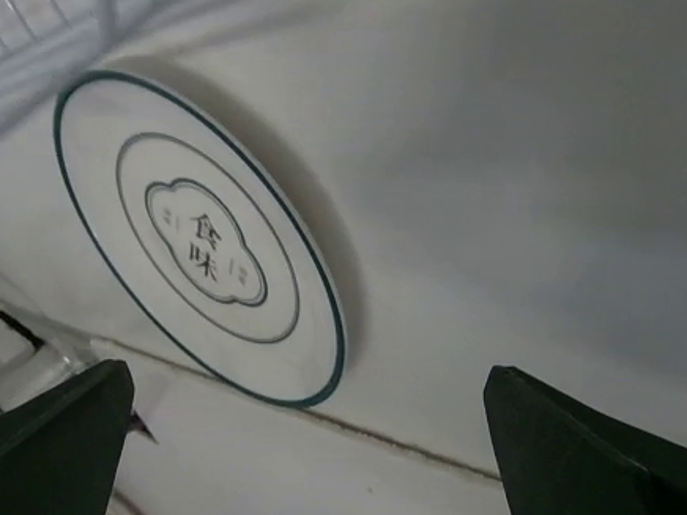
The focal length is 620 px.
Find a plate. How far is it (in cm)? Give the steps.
Position in the image: (183, 213)
Opposite edges: (77, 81), (326, 398)
Apparent size = sqrt((326 - 77)^2 + (398 - 81)^2) = 403 px
Actual size ≈ 18.5 cm
Depth = focal length * actual size / apparent size = 620 * 18.5 / 403 = 28.5 cm
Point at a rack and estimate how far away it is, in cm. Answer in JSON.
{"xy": [0, 19], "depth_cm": 29.6}
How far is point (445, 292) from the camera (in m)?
0.22
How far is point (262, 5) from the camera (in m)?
0.19
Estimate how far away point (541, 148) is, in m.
0.16
